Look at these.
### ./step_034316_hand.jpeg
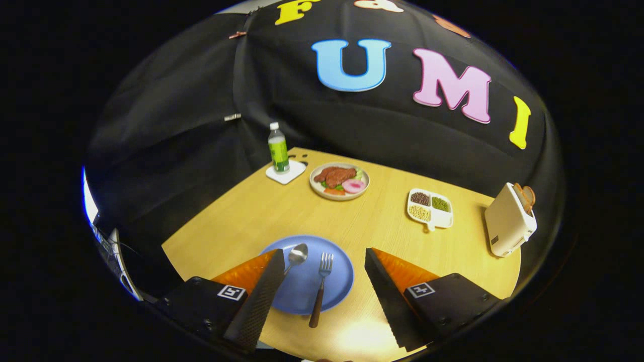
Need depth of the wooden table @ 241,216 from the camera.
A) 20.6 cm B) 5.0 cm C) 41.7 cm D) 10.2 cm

C)

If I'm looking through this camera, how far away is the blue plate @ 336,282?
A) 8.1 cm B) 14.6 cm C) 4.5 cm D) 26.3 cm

D)

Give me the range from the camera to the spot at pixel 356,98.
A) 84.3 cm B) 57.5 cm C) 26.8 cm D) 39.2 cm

B)

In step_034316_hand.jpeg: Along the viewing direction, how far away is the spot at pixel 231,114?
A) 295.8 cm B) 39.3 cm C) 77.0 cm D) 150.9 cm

C)

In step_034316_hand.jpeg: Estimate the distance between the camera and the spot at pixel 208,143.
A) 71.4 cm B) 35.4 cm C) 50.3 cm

A)

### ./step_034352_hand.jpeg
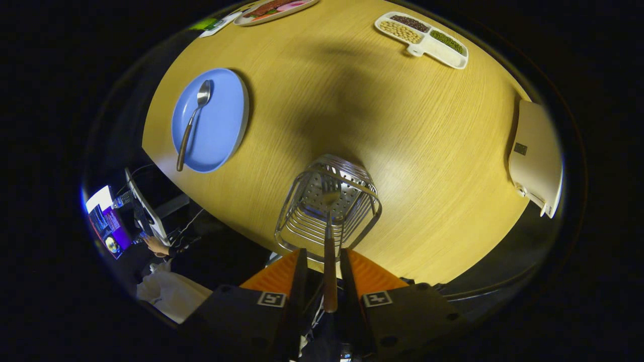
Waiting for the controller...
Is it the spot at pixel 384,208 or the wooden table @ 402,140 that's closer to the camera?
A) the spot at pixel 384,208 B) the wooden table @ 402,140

B)

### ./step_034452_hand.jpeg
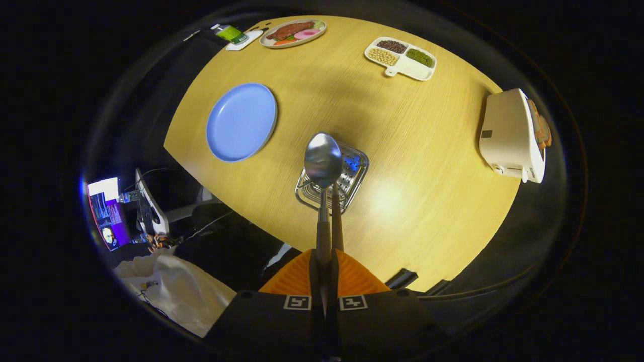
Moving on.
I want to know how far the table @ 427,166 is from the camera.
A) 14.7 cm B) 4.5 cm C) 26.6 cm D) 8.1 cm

C)

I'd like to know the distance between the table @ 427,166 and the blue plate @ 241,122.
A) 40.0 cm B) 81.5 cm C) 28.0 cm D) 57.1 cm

A)

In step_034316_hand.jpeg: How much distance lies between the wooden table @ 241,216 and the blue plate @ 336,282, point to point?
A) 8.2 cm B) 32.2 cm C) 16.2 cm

B)

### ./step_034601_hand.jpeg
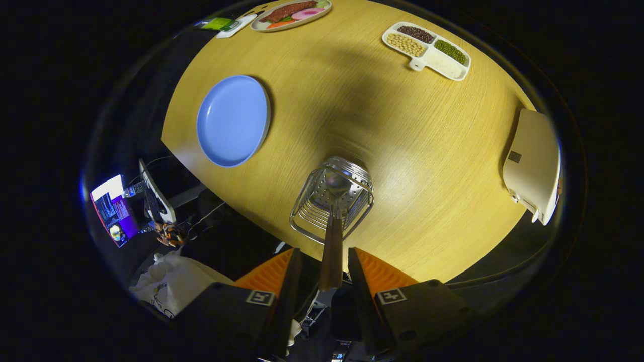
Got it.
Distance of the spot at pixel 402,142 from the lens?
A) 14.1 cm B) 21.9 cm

B)

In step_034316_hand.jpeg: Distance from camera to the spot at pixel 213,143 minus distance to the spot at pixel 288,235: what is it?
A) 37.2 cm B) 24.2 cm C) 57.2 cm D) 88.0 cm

A)

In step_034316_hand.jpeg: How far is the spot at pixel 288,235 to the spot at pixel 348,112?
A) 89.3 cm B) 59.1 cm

B)

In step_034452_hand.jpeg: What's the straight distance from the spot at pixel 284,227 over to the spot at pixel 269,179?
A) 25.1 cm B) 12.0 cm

B)

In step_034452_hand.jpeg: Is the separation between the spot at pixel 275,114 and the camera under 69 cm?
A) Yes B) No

A)

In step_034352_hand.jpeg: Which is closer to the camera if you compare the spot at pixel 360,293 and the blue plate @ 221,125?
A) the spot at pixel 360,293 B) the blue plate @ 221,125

A)

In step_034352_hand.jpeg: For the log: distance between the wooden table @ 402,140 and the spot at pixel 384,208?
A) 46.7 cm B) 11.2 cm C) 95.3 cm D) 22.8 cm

B)

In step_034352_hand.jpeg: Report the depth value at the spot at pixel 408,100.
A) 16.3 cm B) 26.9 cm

A)

